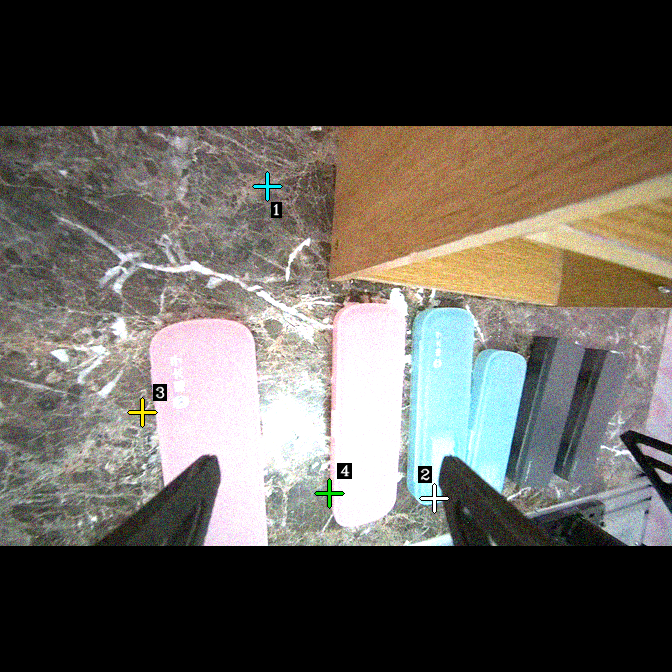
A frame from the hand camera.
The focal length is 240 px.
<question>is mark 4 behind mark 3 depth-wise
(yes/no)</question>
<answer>Yes</answer>
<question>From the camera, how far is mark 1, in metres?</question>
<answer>0.201m</answer>
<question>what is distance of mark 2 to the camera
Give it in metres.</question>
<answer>0.281m</answer>
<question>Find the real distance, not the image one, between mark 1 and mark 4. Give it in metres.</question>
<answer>0.288m</answer>
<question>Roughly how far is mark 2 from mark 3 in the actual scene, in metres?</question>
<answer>0.318m</answer>
